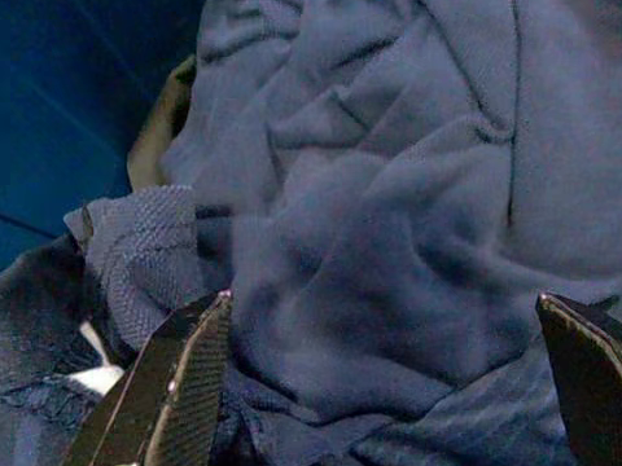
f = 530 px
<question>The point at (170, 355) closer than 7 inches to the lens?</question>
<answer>Yes</answer>
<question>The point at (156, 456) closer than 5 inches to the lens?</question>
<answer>Yes</answer>
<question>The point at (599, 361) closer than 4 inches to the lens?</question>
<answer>Yes</answer>
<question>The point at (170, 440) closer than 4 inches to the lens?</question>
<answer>Yes</answer>
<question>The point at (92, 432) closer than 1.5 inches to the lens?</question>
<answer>No</answer>
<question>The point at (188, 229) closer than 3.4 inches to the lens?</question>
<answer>No</answer>
